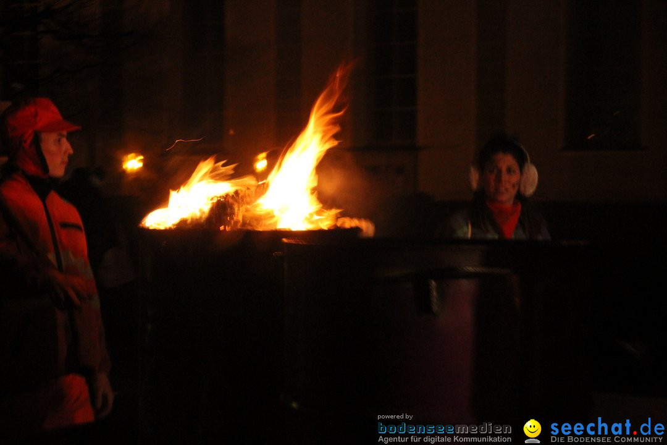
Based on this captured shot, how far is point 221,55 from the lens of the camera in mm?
13430

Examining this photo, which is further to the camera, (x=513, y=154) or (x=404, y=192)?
(x=404, y=192)

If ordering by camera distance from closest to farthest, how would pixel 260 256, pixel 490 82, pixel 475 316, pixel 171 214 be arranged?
pixel 475 316 → pixel 260 256 → pixel 171 214 → pixel 490 82

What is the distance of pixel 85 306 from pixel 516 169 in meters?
2.37

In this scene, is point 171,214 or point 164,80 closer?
point 171,214

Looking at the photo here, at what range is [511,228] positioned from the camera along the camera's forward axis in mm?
4004

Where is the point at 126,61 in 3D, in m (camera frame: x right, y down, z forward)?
(-3.49, -2.71, 12.82)

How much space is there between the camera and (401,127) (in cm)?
1276

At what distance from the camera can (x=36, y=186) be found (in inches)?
114

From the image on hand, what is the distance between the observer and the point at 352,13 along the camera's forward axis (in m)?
12.5

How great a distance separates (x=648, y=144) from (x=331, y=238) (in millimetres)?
10075

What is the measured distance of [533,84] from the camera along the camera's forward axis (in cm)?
1193

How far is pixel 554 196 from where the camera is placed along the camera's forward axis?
1196 centimetres

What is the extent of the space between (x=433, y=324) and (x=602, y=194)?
10103 mm

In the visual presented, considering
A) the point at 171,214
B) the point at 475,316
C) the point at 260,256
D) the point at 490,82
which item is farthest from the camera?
the point at 490,82

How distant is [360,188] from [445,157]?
1.46 meters

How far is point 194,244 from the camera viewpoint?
347 centimetres

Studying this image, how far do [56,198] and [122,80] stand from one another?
34.9 feet

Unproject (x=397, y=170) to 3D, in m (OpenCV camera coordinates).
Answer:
(1.04, -0.84, 12.41)

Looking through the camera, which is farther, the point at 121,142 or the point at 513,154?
the point at 121,142

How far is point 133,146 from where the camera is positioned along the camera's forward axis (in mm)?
13242

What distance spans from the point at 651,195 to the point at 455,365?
1024cm

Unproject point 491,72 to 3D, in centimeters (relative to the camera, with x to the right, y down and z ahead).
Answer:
(251, -239, 1211)
